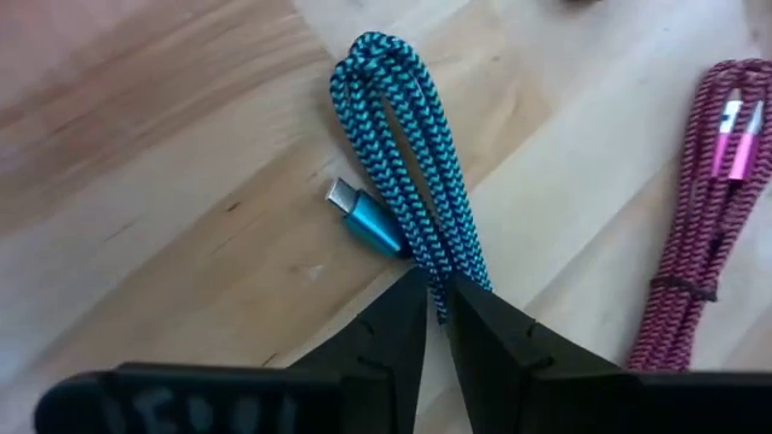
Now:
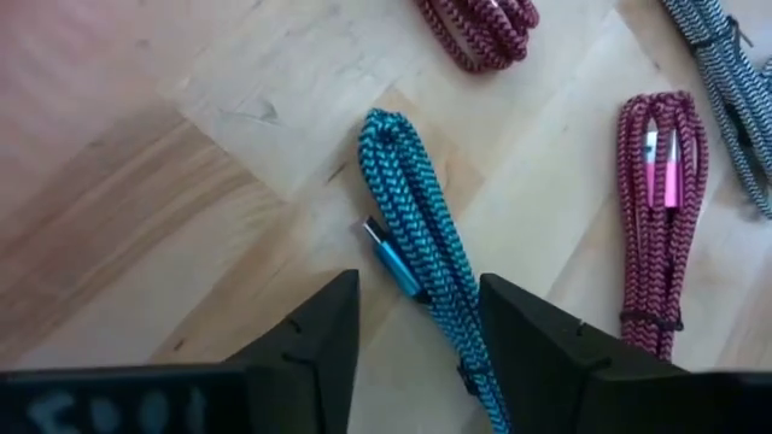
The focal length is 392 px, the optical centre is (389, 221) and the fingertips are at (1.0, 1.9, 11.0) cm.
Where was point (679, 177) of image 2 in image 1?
[753, 150]
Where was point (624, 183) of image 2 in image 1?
[690, 149]
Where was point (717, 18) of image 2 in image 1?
out of view
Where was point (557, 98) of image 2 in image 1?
[644, 46]
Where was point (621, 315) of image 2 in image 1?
[653, 280]
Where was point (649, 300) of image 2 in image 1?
[688, 268]
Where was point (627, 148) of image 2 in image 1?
[703, 114]
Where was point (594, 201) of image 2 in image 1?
[655, 161]
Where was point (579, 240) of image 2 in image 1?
[628, 200]
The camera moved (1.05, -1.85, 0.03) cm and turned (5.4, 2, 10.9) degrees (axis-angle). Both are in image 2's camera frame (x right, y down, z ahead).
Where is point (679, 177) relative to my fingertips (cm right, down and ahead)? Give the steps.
Same point in image 1: (753, 150)
Lens distortion: small
Without the rotation = (753, 150) rotated by (-5.4, -2, -10.9) degrees = (706, 126)
Disparity in y = 126 - 177 = -51 px
Pixels from centre = 126 - 221 = -95 px
Depth = (focal length * move down - pixels from centre * move ahead) / disparity = (392 * (-1.85) - (-95) * 0.03) / (-51) = (-725.2 - (-2.85)) / (-51) = -722.35 / (-51) = 14.2 cm
Right of the camera = (x - centre x) * depth / focal length = (679 - 389) * 14.2 / 392 = 10.5 cm
Down from the camera = (y - centre y) * depth / focal length = (177 - 221) * 14.2 / 392 = -1.6 cm
Offset = (right, down, depth) - fingertips = (10.5, -1.6, 14.2) - (1.0, 1.9, 11.0) = (9.5, -3.5, 3.2) cm
Would closing now pinch that exact spot? no
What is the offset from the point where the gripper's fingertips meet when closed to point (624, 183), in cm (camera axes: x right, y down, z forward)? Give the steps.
Same point in image 1: (690, 149)
Lens distortion: small
Without the rotation = (690, 149) rotated by (-5.4, -2, -10.9) degrees = (649, 136)
Disparity in y = 136 - 183 = -47 px
Pixels from centre = 136 - 221 = -85 px
Depth = (focal length * move down - pixels from centre * move ahead) / disparity = (392 * (-1.85) - (-85) * 0.03) / (-47) = (-725.2 - (-2.55)) / (-47) = -722.65 / (-47) = 15.4 cm
Right of the camera = (x - centre x) * depth / focal length = (624 - 389) * 15.4 / 392 = 9.2 cm
Down from the camera = (y - centre y) * depth / focal length = (183 - 221) * 15.4 / 392 = -1.5 cm
Offset = (right, down, depth) - fingertips = (9.2, -1.5, 15.4) - (1.0, 1.9, 11.0) = (8.2, -3.4, 4.4) cm
Would closing now pinch that exact spot? no
